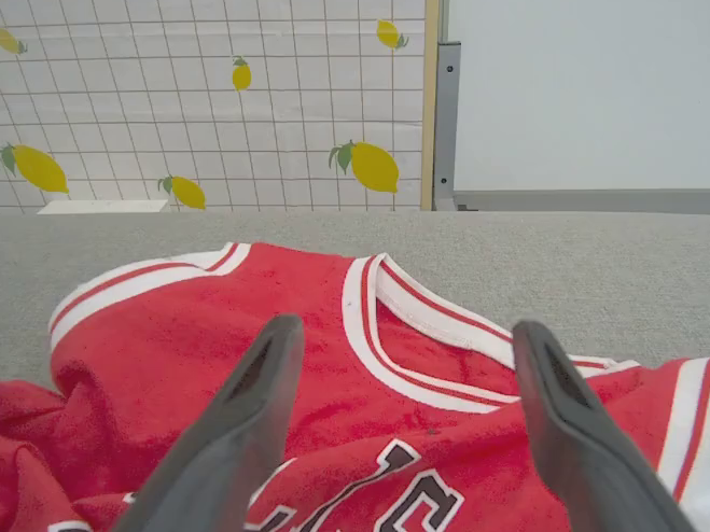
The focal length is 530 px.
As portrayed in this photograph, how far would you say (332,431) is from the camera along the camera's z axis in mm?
212

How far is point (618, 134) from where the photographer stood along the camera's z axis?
1008mm

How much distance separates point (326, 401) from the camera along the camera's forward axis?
0.223 meters

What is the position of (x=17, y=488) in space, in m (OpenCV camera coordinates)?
(-0.115, 0.076, 0.184)

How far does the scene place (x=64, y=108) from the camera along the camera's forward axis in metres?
0.899

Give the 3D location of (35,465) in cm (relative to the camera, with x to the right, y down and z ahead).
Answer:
(-11.0, 6.9, 18.7)

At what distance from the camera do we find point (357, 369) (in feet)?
0.790

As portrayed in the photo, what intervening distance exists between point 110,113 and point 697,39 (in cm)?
101.5

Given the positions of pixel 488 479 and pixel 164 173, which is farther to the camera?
pixel 164 173

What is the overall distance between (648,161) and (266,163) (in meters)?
0.741

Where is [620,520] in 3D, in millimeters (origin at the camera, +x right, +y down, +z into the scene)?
(34, 33, 65)

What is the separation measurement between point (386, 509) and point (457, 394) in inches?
2.66

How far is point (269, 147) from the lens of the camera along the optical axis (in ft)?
2.982

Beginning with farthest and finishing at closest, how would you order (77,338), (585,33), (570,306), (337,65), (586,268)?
(585,33), (337,65), (586,268), (570,306), (77,338)

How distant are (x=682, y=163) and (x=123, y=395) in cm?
113.8

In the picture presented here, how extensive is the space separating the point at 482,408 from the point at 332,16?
71.9cm

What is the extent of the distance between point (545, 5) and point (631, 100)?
0.245m

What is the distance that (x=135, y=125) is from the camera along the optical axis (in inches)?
35.68

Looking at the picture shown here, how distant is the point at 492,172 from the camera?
1.072m

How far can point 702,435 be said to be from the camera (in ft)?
0.629

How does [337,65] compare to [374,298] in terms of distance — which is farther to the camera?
[337,65]

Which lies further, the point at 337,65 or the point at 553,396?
the point at 337,65

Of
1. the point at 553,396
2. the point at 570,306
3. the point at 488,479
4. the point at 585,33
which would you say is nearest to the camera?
the point at 553,396
